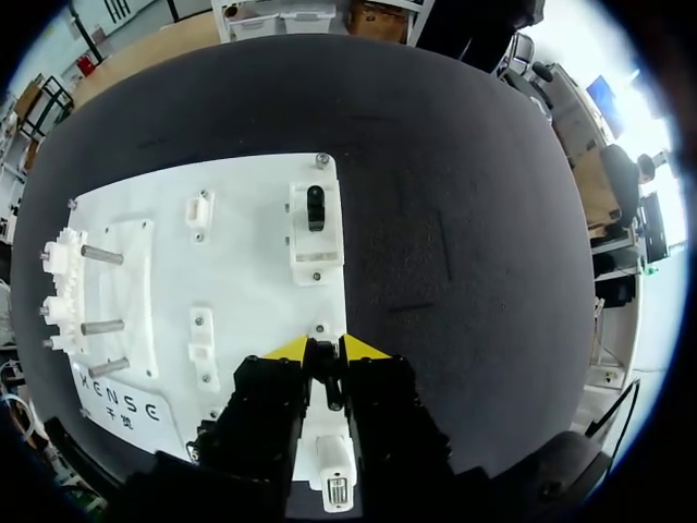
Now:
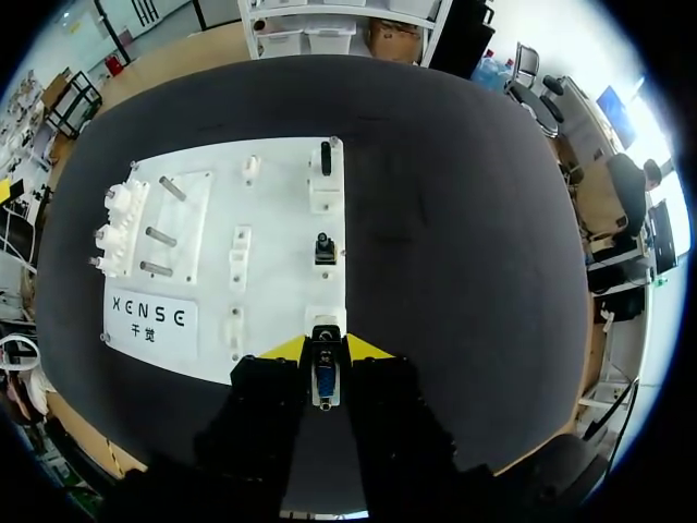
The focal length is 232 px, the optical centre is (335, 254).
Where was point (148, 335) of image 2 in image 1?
[125, 421]
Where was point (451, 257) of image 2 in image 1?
[477, 317]
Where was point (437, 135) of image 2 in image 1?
[456, 144]
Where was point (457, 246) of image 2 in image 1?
[484, 301]
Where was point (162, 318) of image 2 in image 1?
[134, 409]
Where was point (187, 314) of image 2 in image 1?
[159, 409]
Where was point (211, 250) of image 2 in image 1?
[167, 336]
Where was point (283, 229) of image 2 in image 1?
[256, 310]
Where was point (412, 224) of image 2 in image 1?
[433, 282]
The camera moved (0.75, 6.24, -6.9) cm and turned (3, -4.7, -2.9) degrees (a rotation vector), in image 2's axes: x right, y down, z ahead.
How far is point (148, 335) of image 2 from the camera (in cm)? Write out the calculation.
In image 1: (125, 421)
Lens distortion: too large to triangulate
Estimated depth ≈ 17.0 cm
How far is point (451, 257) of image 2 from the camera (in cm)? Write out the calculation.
In image 1: (477, 317)
Lens distortion: too large to triangulate
Estimated depth ≈ 21.5 cm
